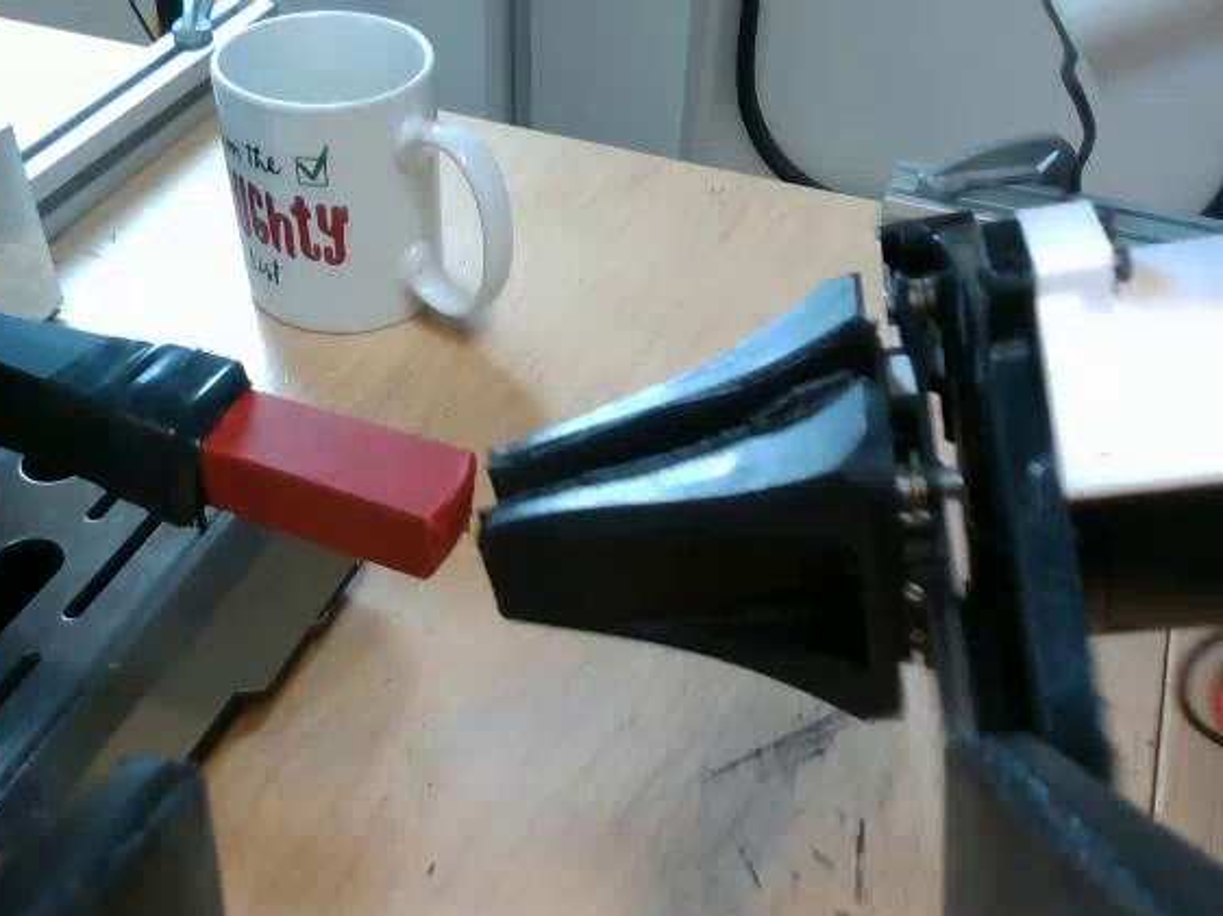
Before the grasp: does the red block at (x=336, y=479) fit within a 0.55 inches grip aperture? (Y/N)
N
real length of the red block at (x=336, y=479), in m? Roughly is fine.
0.05 meters
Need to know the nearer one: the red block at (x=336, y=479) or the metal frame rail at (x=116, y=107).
the red block
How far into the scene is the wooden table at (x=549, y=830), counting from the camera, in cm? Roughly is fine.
36 centimeters
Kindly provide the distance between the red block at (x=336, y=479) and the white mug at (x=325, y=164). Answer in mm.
273 millimeters
